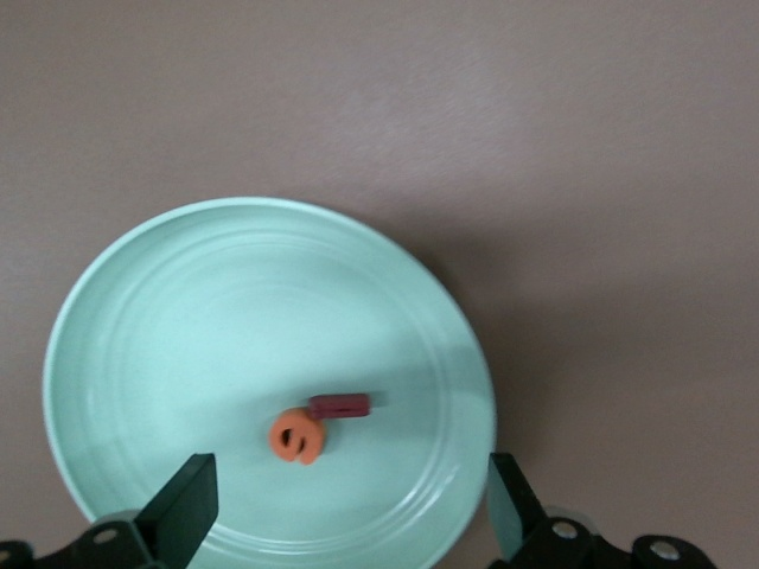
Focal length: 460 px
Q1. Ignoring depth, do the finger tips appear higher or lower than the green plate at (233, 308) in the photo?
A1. Lower.

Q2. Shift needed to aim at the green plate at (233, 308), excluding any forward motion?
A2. 5.7 centimeters to the left, then 5.0 centimeters up.

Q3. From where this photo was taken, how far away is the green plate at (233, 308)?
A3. Roughly 20.5 centimeters.

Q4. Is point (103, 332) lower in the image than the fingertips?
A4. No.

